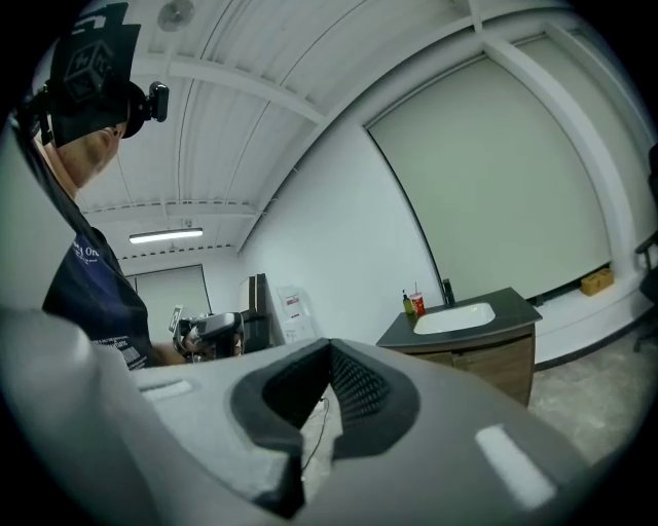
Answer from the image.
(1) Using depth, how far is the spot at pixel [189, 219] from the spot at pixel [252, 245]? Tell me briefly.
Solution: About 1.3 metres, straight-line.
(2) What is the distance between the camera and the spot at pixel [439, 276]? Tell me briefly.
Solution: I'd estimate 1.1 metres.
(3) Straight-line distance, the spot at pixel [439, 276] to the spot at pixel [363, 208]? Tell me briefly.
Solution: Around 0.8 metres, point to point.
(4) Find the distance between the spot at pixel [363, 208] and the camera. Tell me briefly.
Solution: It's roughly 1.3 metres from the lens.
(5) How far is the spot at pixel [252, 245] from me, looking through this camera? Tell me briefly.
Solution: The spot at pixel [252, 245] sits about 3.1 metres away.
